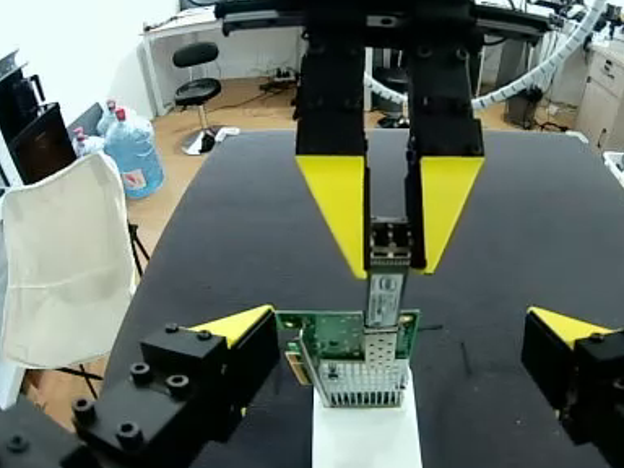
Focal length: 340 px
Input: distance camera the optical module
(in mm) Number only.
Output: 122
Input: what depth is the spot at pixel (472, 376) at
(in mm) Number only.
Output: 253
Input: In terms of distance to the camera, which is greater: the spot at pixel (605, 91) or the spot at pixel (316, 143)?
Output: spot at pixel (605, 91)
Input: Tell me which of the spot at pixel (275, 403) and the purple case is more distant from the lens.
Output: Not in this picture
